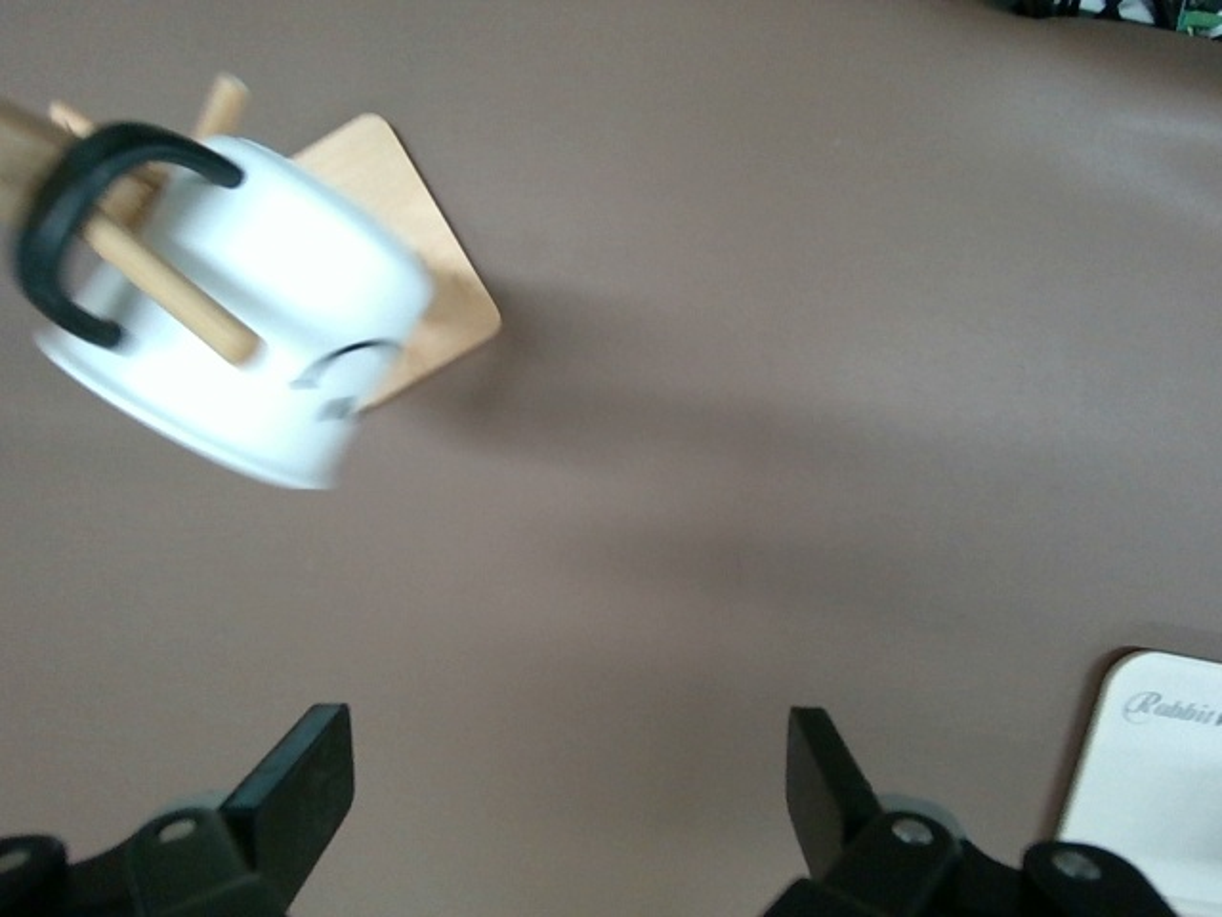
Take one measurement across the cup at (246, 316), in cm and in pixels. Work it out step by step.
Actual size ≈ 9.0 cm
Opposite edges: (166, 437), (331, 189)
Size in the image = √((331 − 166)² + (437 − 189)²) = 298 px
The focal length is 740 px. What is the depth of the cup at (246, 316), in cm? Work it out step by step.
Depth = focal length × actual size ÷ size in the image = 740 × 9.0 ÷ 298 = 22.3 cm
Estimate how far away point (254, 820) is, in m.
0.115
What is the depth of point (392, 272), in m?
0.242
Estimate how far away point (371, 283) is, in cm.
23.7
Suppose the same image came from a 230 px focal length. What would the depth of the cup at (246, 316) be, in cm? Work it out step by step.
Depth = focal length × actual size ÷ size in the image = 230 × 9.0 ÷ 298 = 6.9 cm
